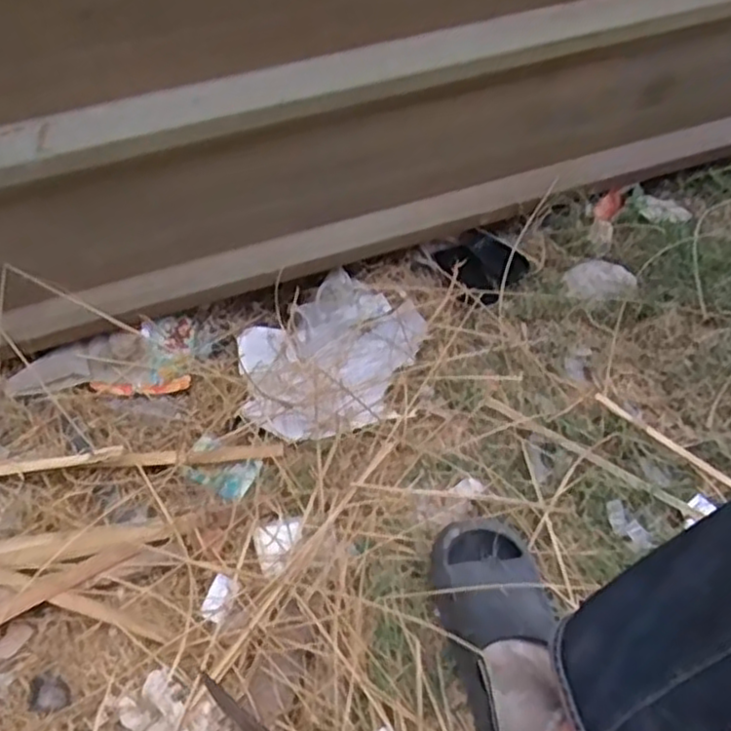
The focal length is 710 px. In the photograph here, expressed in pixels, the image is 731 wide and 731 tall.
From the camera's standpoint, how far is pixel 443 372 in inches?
38.68

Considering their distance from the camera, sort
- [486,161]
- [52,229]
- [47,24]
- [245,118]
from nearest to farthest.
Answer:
1. [47,24]
2. [245,118]
3. [52,229]
4. [486,161]

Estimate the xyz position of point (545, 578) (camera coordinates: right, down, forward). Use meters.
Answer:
(0.208, 0.246, 0.824)

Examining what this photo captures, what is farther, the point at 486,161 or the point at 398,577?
the point at 486,161

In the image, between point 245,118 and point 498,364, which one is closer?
point 245,118

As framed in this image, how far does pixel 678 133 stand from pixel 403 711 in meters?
1.06

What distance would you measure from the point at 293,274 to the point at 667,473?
0.56 m

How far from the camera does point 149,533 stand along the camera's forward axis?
87.3 cm

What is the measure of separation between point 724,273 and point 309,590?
0.75 meters

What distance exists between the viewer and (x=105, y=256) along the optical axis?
1007 millimetres

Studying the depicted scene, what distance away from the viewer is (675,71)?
1.07m

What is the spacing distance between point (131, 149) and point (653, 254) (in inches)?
30.25

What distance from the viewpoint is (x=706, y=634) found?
0.54 metres

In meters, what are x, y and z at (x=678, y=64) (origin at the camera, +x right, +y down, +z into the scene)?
(0.461, -0.442, 1.048)

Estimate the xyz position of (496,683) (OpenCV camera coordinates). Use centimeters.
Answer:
(13.0, 31.6, 70.8)

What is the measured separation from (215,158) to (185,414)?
0.37m

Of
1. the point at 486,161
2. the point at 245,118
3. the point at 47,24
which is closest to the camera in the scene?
the point at 47,24

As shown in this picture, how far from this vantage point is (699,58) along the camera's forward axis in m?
1.05

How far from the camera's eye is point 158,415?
984 millimetres

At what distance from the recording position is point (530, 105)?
1058mm

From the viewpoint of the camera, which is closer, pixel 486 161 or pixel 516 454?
pixel 516 454

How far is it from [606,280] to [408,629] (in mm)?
598

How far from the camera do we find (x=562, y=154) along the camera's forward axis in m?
1.17
